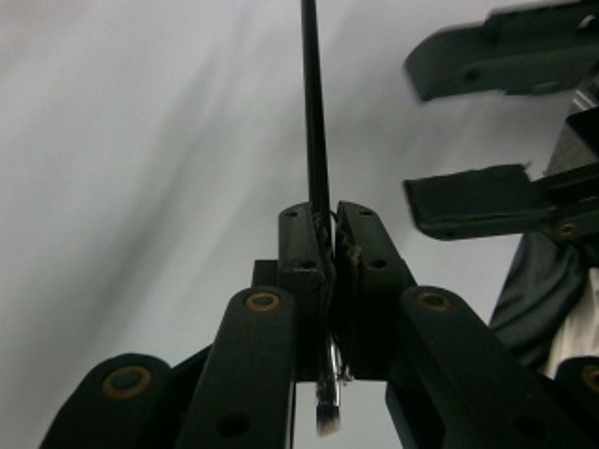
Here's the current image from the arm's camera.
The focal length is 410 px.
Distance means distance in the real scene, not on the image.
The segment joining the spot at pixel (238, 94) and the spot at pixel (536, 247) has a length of 10.7 inches.
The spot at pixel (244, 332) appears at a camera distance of 2.5 inches.
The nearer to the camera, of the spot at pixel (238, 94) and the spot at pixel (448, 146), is the spot at pixel (238, 94).
